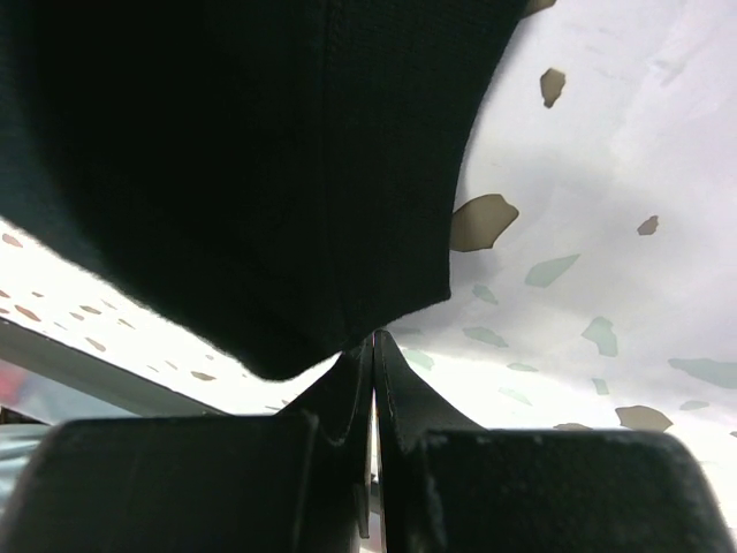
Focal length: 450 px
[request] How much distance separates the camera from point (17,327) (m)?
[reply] 0.293
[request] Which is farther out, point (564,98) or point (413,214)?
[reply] point (413,214)
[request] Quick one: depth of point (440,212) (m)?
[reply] 0.098
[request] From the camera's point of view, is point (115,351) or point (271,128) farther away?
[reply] point (115,351)
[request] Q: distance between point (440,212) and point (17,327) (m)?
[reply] 0.320
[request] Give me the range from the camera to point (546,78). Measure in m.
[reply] 0.069
